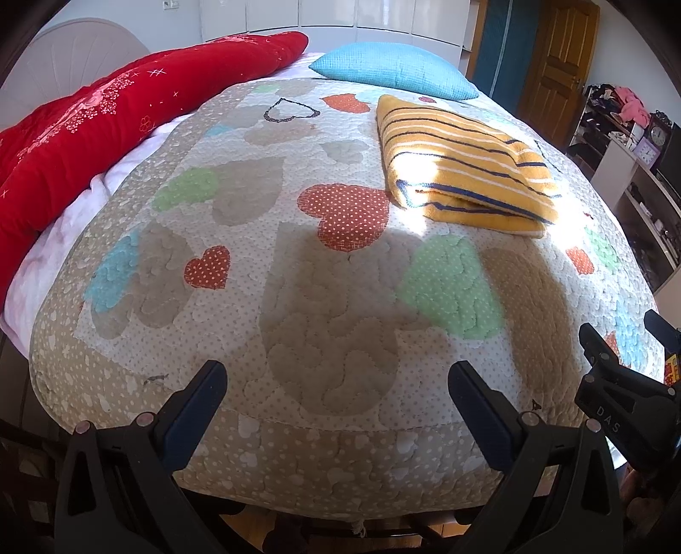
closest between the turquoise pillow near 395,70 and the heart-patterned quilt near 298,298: The heart-patterned quilt.
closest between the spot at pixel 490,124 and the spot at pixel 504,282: The spot at pixel 504,282.
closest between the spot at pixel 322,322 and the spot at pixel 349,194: The spot at pixel 322,322.
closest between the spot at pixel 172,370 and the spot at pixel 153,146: The spot at pixel 172,370.
